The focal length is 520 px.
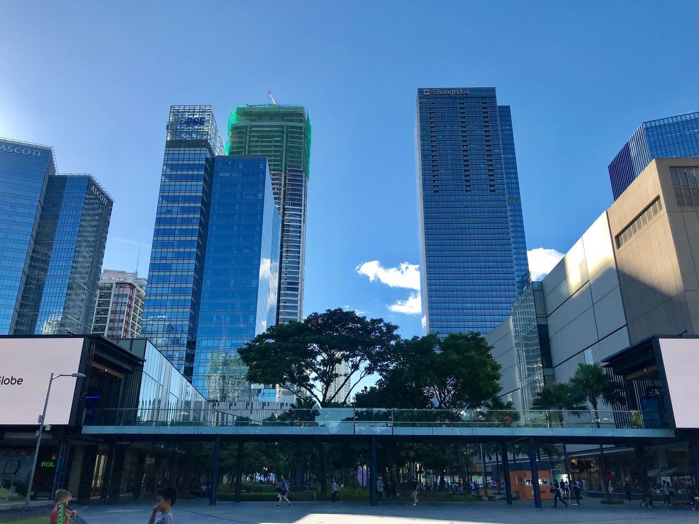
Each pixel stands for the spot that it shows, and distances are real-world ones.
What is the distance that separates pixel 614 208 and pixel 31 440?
5411 cm

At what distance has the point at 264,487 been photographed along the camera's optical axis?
65.1 meters

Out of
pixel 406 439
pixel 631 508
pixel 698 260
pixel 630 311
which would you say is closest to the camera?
pixel 631 508

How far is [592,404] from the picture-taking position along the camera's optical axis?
39.6 meters

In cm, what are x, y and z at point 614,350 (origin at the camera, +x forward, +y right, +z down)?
(5200, 2655, 889)

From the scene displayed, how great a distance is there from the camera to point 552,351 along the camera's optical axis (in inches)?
2805

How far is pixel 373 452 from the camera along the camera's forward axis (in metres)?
32.4

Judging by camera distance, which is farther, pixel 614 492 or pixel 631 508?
pixel 614 492

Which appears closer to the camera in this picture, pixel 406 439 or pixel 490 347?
pixel 406 439

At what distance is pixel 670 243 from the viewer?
1672 inches

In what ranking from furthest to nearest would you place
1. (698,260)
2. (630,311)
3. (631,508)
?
(630,311) → (698,260) → (631,508)

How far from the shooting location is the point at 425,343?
45.8m

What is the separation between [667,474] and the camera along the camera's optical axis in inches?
1464

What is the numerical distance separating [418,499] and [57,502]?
31.5 m

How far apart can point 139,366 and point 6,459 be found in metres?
10.3

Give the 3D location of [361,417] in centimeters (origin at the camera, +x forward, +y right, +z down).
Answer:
(3278, 74, 981)

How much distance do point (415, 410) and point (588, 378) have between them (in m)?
14.6

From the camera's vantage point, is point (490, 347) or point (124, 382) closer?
point (124, 382)

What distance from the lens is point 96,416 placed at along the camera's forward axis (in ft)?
106

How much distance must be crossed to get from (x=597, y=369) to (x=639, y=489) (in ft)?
51.1

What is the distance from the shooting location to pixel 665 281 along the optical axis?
43.3 meters

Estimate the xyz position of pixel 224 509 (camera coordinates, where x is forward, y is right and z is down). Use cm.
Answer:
(2795, -672, 1333)

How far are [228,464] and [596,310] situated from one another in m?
43.4
